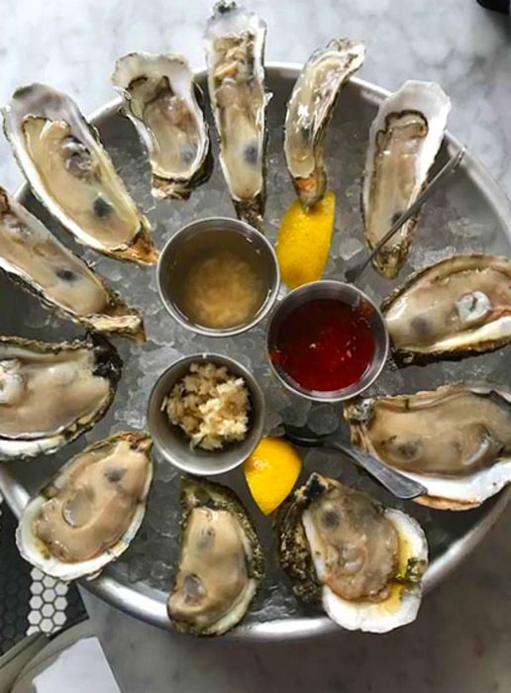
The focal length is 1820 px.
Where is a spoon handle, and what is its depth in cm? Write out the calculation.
Position in the image: (407, 214)
Opposite edges: (348, 281), (465, 148)
Apparent size = sqrt((465 - 348)**2 + (281 - 148)**2) = 177 px
Real size ~ 8.8 cm
Distance from the camera = focal length * real size / apparent size = 1820 * 8.8 / 177 = 90.5 cm
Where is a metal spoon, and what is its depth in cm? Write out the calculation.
Position in the image: (360, 459)
Opposite edges: (286, 426), (426, 494)
Apparent size = sqrt((426 - 286)**2 + (494 - 426)**2) = 156 px
Real size ~ 7.5 cm
Distance from the camera = focal length * real size / apparent size = 1820 * 7.5 / 156 = 87.5 cm
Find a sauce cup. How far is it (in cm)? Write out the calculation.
Position in the image: (349, 300)
Opposite edges: (306, 284), (359, 393)
Apparent size = sqrt((359 - 306)**2 + (393 - 284)**2) = 121 px
Real size ~ 6.0 cm
Distance from the camera = focal length * real size / apparent size = 1820 * 6.0 / 121 = 90.2 cm
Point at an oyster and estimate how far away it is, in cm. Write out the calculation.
Position in the image: (400, 166)
Opposite edges: (378, 271), (420, 83)
Apparent size = sqrt((420 - 378)**2 + (271 - 83)**2) = 193 px
Real size ~ 9.9 cm
Distance from the camera = focal length * real size / apparent size = 1820 * 9.9 / 193 = 93.4 cm
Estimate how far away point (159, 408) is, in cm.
90.0
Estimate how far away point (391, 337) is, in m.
0.92
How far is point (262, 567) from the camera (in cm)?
89.6
